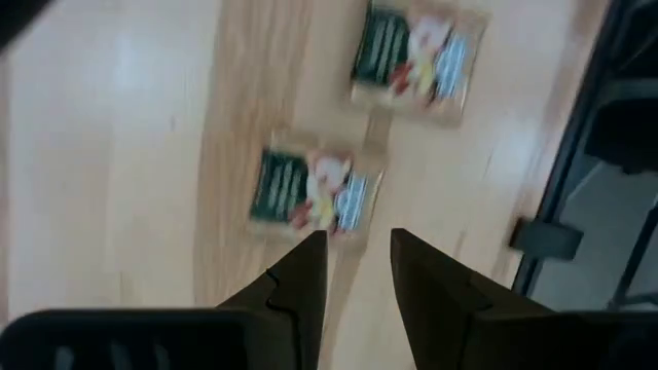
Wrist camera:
> In which direction and by how much should the end effector translate sideways to align with the beige tea packet at pixel (x=412, y=72)? [centimeters]
4 right
> Teleop check: in the wrist view, should I jog up or down to line up with the beige tea packet at pixel (x=412, y=72), and how far? [centimeters]
5 up
> find the forward offset of the beige tea packet at pixel (x=412, y=72) from the fingertips along the gripper's pointing direction
[centimeters]
11
